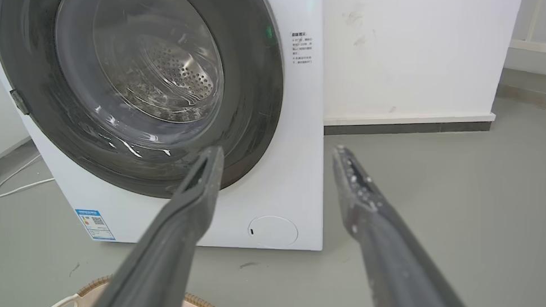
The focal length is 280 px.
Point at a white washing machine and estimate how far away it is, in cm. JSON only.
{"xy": [151, 35], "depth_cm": 48.0}
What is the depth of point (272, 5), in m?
0.39
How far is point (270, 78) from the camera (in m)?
0.40
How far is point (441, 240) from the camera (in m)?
0.68
